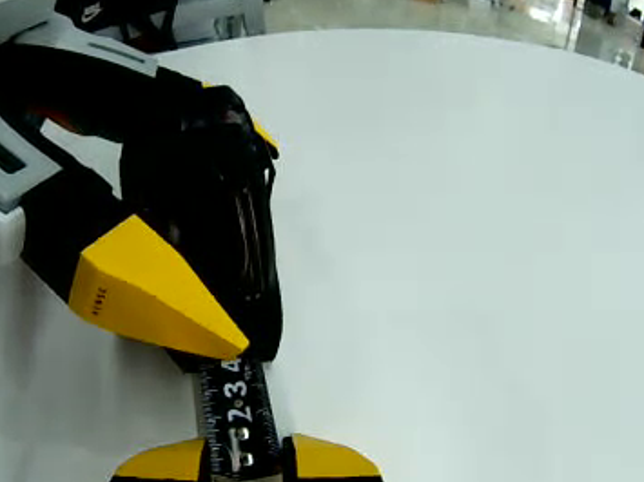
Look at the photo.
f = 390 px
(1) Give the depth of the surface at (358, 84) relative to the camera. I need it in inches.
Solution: About 12.7 inches from the camera.
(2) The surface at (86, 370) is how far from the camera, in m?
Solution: It's 0.133 metres away.
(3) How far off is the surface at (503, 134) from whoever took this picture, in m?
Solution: It's roughly 0.277 metres from the lens.
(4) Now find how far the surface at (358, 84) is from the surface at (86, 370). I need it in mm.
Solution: Estimated: 303 millimetres.
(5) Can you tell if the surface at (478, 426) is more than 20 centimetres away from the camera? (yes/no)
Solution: no
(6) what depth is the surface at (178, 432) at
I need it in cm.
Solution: Maybe 12.2 centimetres.
